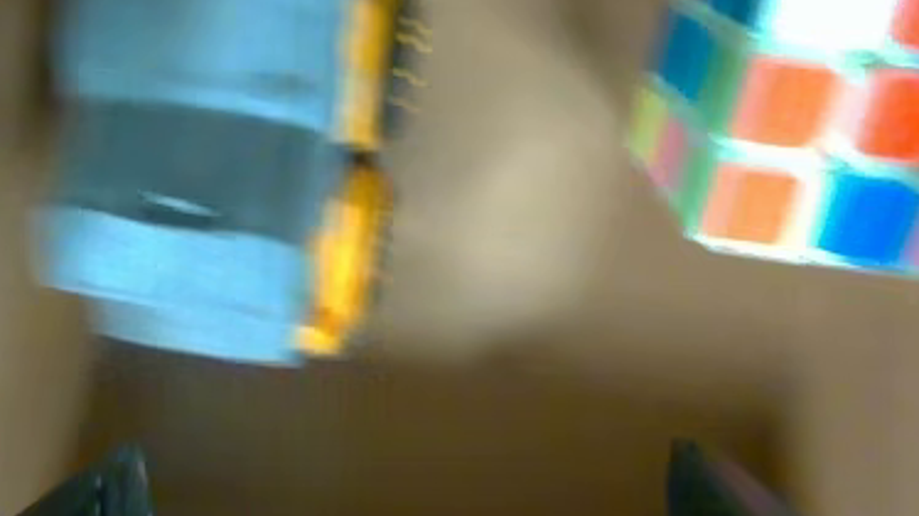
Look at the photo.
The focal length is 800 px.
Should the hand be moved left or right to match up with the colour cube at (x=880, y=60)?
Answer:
Pretty sure it's right.
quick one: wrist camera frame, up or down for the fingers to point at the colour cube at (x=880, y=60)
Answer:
Needs to go up.
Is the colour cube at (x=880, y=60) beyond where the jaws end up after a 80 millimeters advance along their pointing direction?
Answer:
Nope
